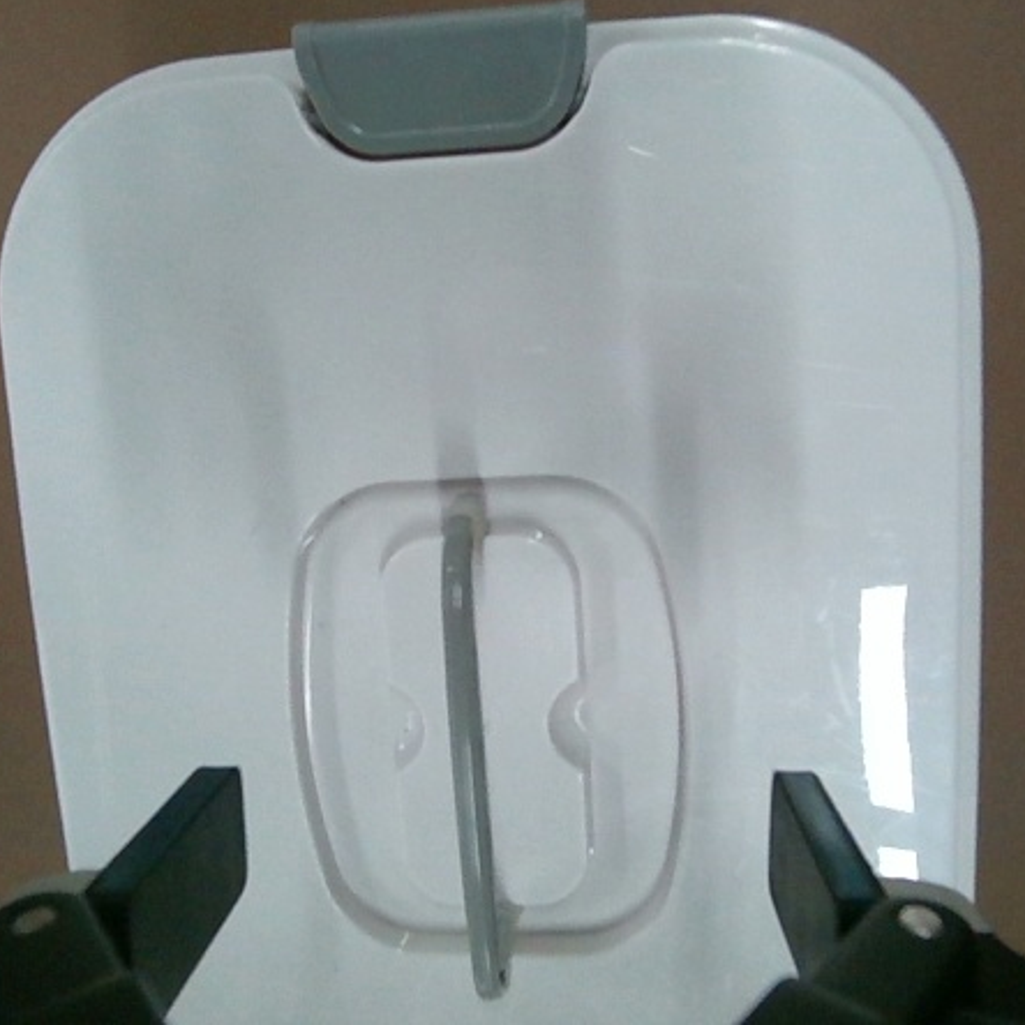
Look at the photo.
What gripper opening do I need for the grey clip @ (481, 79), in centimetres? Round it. approximately 3 cm
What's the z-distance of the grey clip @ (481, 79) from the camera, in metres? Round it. approximately 0.19 m
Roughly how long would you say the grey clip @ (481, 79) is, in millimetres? approximately 60 mm
